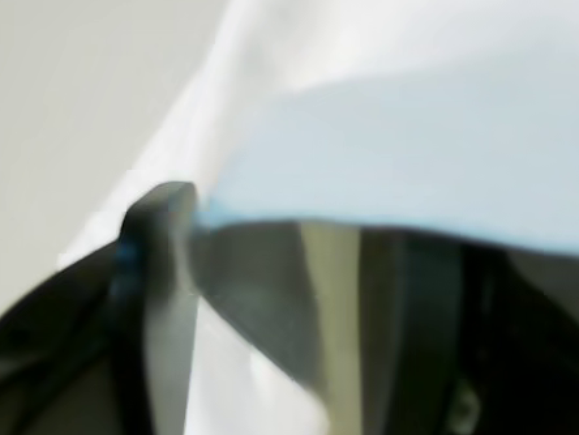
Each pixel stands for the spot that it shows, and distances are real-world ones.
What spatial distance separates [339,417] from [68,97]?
14.4 centimetres

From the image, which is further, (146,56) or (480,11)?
(146,56)

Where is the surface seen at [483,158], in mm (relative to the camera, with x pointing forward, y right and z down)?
(130, 36, -11)

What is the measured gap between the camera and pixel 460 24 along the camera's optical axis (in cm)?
13.4

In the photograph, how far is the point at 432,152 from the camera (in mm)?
139

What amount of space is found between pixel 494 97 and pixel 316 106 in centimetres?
4.4

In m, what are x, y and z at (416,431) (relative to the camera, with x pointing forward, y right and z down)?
(0.086, 0.016, 0.027)

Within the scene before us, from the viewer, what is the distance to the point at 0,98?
276 millimetres

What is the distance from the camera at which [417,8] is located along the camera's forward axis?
0.461ft

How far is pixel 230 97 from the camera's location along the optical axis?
0.579 feet

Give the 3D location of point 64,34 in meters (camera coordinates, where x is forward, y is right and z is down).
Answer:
(0.237, -0.073, -0.059)

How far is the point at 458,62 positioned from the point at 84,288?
8.1 centimetres

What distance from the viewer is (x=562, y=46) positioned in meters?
0.120

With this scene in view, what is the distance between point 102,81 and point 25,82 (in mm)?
55

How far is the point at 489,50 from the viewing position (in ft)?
0.427

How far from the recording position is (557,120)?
0.397 feet

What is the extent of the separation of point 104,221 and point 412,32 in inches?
4.78

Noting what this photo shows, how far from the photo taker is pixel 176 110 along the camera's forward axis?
0.194 meters

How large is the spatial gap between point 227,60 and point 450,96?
6.2 centimetres
